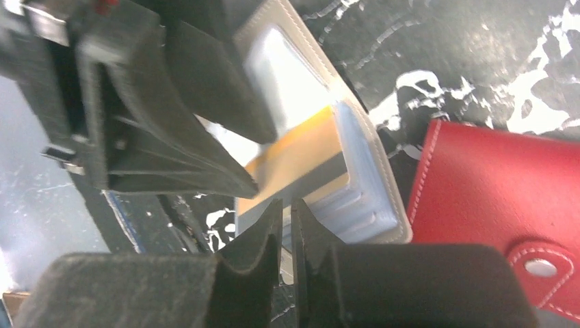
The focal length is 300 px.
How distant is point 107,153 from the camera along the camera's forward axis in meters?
0.12

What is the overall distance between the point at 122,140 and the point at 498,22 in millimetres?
176

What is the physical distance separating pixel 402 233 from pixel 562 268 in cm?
5.9

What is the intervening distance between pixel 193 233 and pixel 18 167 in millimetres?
325

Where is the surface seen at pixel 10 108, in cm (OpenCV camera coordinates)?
(-36.0, -7.5, 37.7)

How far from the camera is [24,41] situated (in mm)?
82

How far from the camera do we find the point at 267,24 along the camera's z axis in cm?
17.7

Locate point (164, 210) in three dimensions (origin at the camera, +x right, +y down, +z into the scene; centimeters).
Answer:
(-12.1, 4.1, 28.4)

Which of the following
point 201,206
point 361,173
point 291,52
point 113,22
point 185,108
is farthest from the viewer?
point 201,206

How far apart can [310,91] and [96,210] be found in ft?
0.97

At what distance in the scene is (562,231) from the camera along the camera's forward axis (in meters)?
0.11

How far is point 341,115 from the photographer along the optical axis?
0.17 meters

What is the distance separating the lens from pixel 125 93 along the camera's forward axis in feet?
0.28

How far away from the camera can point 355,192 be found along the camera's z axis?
5.50 inches

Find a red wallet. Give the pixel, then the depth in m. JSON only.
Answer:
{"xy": [492, 184], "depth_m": 0.122}

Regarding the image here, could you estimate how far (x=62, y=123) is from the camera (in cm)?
11.2

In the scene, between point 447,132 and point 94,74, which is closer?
point 94,74

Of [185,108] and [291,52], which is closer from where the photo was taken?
[185,108]
